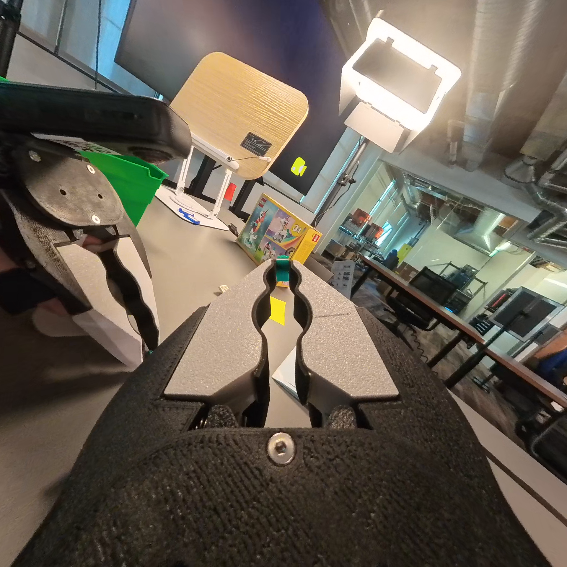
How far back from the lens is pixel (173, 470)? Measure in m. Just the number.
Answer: 0.05
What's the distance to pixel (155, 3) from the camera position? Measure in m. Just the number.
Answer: 1.02
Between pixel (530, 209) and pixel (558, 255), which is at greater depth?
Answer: pixel (558, 255)
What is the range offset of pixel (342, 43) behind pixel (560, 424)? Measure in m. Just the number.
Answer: 0.32
